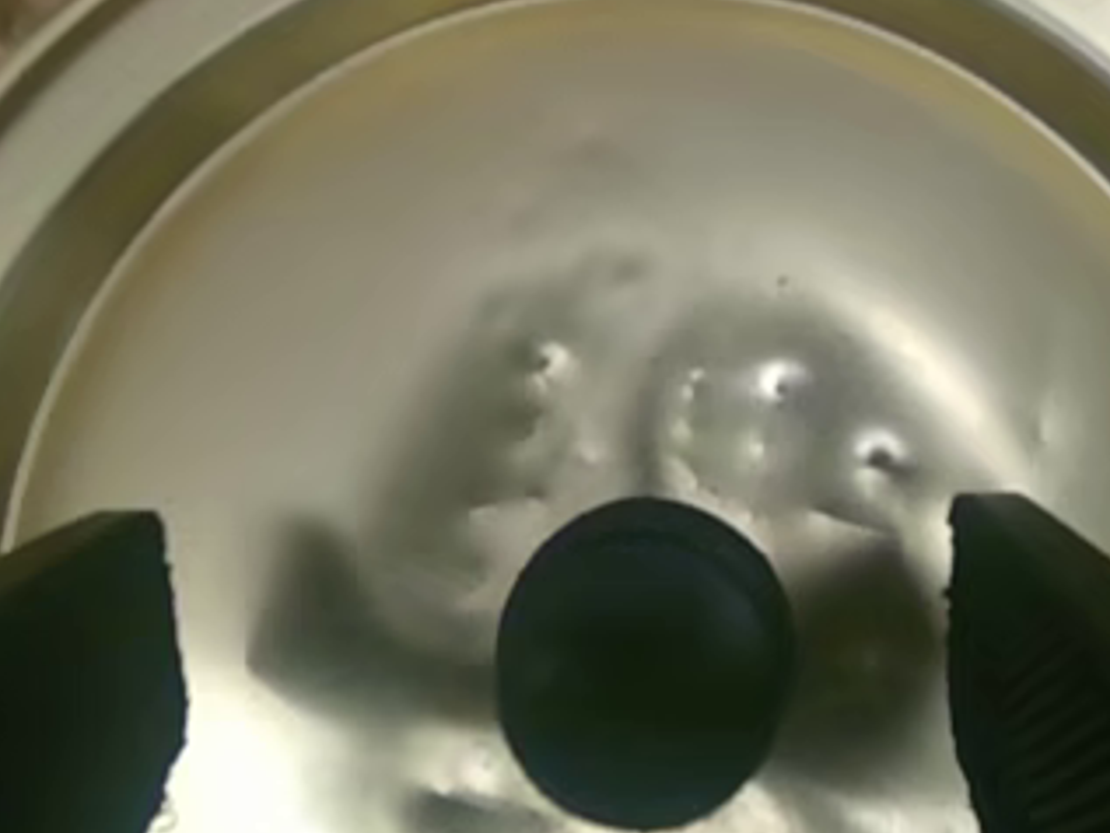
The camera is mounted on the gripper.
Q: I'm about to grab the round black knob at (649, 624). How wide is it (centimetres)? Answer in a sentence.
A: The round black knob at (649, 624) is approximately 2.6 centimetres in width.
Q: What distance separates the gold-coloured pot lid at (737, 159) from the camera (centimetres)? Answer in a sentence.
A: The depth of the gold-coloured pot lid at (737, 159) is 14.0 centimetres.
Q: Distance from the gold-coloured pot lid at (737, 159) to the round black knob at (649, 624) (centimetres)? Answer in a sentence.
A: Measured in 3D, the distance from the round black knob at (649, 624) to the gold-coloured pot lid at (737, 159) is 4.9 centimetres.
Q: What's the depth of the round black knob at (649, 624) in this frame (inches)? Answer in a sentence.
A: From where the picture was taken, the round black knob at (649, 624) is about 4.6 inches away.
